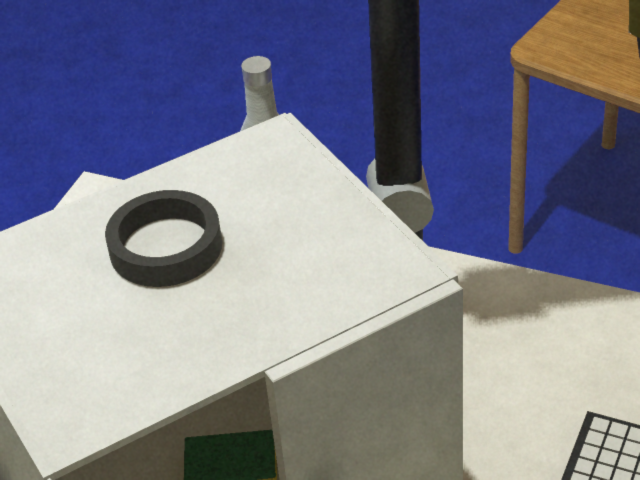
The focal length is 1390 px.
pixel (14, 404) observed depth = 3.6 feet.
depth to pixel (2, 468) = 4.3 feet.
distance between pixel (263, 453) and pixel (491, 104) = 5.9 feet.
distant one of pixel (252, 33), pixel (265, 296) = Pixel (252, 33).
